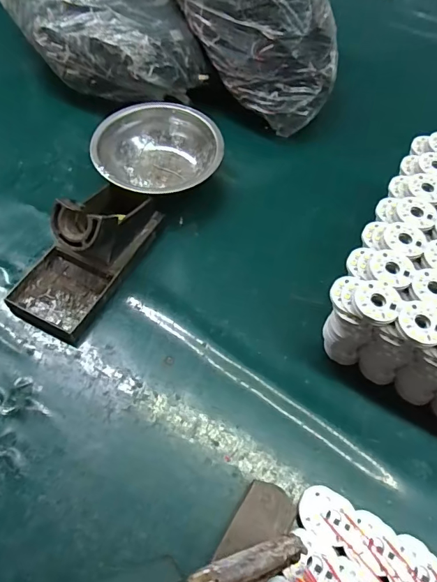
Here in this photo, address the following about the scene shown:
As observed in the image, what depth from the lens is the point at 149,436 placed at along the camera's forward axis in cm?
31.5

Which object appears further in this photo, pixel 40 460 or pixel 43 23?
pixel 43 23

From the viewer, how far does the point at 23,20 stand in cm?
46.4

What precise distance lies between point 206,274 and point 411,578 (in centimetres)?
26.9

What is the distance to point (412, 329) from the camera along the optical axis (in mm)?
278

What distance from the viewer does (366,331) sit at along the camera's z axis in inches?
11.93

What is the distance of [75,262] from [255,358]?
18.4cm

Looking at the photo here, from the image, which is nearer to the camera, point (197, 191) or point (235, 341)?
point (235, 341)

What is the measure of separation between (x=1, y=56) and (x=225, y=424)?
0.609m

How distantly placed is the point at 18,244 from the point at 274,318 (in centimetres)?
24.5

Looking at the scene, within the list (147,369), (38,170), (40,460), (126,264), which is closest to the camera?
(40,460)

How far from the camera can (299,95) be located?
46.5 centimetres

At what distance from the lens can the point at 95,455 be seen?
305 mm

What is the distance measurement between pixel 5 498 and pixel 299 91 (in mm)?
460

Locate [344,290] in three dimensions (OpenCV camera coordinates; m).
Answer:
(0.090, 0.000, 0.303)

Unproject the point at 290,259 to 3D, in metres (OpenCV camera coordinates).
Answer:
(0.069, -0.030, 0.407)

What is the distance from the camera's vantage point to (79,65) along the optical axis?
18.34 inches

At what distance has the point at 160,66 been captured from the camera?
1.472 feet

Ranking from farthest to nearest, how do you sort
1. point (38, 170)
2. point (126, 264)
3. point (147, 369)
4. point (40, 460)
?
1. point (38, 170)
2. point (126, 264)
3. point (147, 369)
4. point (40, 460)

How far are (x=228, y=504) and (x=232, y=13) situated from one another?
1.480 ft

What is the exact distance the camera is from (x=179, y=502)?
0.968 ft

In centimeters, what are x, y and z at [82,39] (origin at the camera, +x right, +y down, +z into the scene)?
(-14.1, -26.1, 44.3)

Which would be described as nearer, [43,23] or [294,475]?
[294,475]
